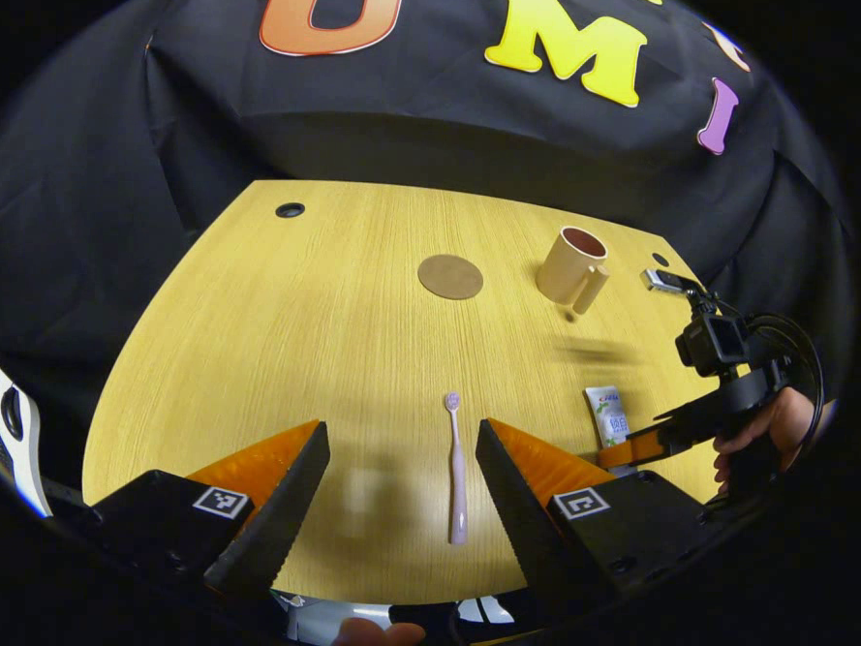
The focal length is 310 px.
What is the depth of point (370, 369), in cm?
25.1
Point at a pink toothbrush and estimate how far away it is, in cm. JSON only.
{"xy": [455, 467], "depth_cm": 19.3}
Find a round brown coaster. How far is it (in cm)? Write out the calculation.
Pixel: (450, 276)
Opposite edges: (421, 262), (479, 291)
Apparent span = √((479 − 421)² + (291 − 262)²) = 65 px
Actual span ≈ 7.7 cm
Distance from the camera = focal length × actual span ÷ apparent span = 310 × 7.7 ÷ 65 = 36.7 cm
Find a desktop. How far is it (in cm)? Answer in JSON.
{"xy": [335, 317], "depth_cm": 28.6}
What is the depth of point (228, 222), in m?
0.380
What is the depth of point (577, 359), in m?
0.276
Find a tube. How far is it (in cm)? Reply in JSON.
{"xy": [607, 415], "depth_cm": 21.3}
